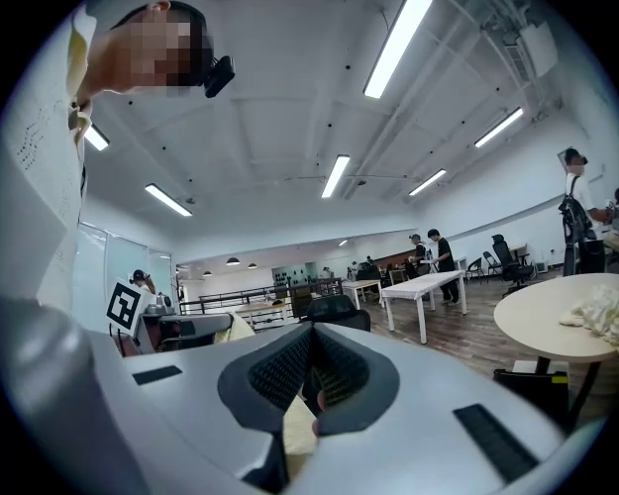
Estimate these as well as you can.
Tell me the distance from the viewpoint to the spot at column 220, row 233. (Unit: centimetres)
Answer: It's roughly 405.5 cm from the lens.
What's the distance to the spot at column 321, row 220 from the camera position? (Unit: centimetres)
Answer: Close to 461.0 cm.
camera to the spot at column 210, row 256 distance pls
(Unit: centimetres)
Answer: The spot at column 210, row 256 sits about 391.5 cm away.
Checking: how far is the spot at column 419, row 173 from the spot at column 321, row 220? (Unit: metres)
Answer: Roughly 3.513 m.
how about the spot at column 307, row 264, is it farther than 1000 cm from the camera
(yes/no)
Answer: no
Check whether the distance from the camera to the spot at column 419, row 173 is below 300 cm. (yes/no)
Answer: no
